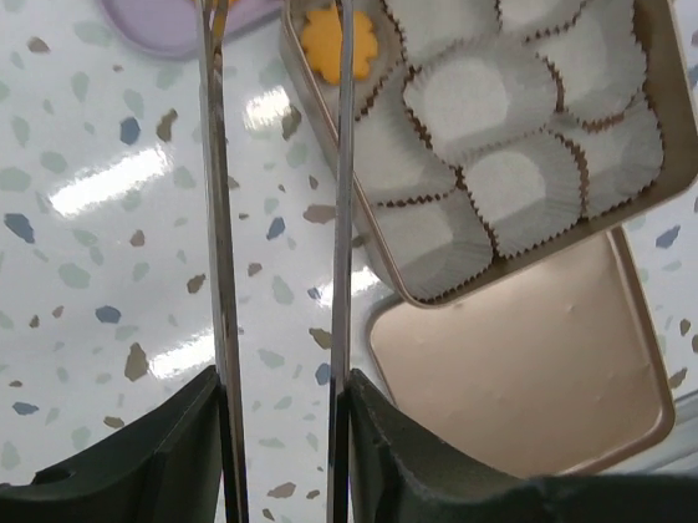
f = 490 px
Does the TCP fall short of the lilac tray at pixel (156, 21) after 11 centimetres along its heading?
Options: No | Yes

Yes

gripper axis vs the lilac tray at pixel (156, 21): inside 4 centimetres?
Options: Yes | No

No

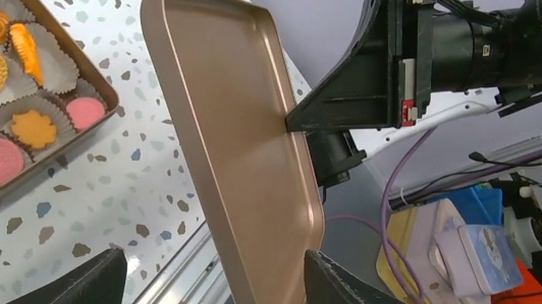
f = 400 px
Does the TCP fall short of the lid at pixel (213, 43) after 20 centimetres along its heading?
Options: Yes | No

No

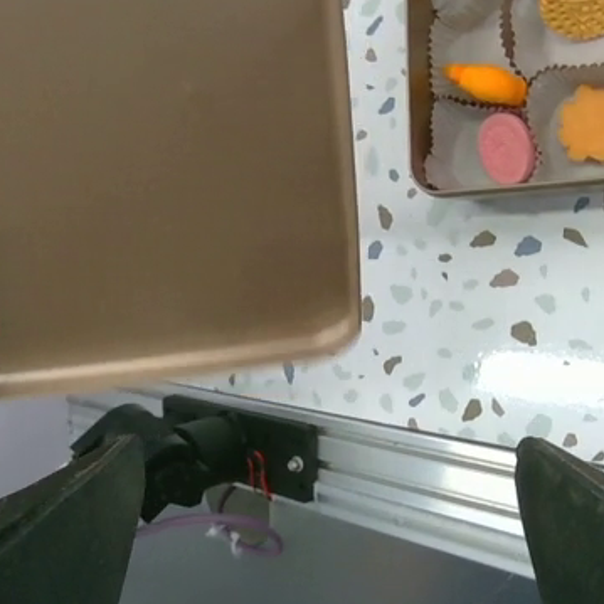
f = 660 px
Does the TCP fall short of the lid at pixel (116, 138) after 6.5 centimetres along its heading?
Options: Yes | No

Yes

